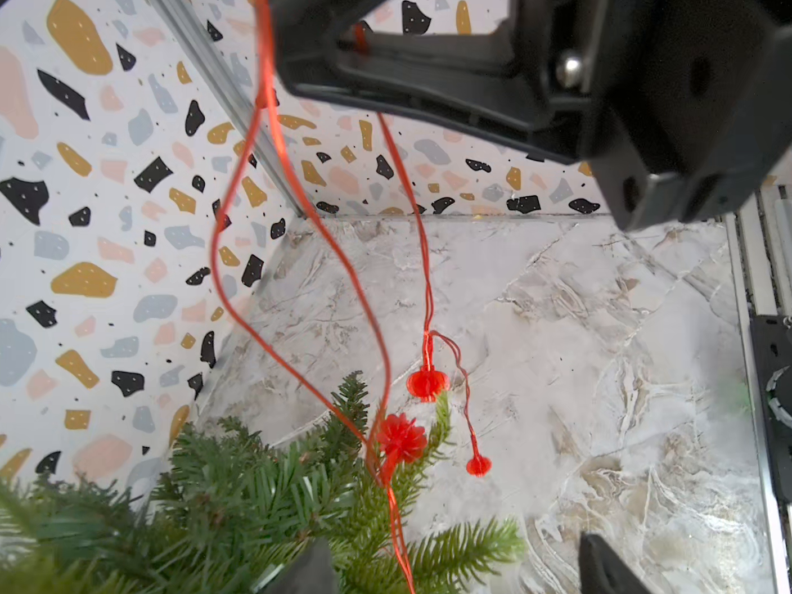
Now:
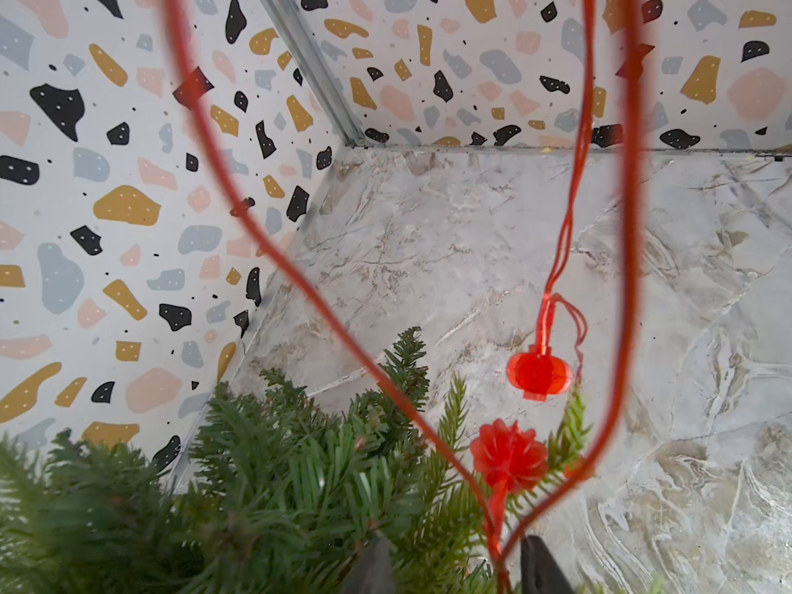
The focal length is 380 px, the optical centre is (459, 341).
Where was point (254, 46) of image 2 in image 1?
[211, 137]
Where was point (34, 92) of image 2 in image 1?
[1, 185]
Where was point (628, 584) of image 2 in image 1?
[564, 591]
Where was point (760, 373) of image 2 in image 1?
[658, 393]
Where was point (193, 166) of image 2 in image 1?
[151, 242]
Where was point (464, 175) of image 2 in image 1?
[407, 240]
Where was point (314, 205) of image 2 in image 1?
[269, 271]
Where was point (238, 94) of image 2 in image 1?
[196, 177]
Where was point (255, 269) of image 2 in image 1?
[210, 333]
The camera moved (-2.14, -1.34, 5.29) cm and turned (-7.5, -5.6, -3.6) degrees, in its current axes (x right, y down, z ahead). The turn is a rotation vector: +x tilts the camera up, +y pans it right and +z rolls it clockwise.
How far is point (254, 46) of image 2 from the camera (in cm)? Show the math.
Match in image 1: (211, 137)
Lens distortion: small, but non-square pixels can throw off triangulation
Depth: about 52.3 cm
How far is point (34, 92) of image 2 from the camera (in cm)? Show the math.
Match in image 1: (1, 185)
Lens distortion: small, but non-square pixels can throw off triangulation
Depth: about 34.6 cm
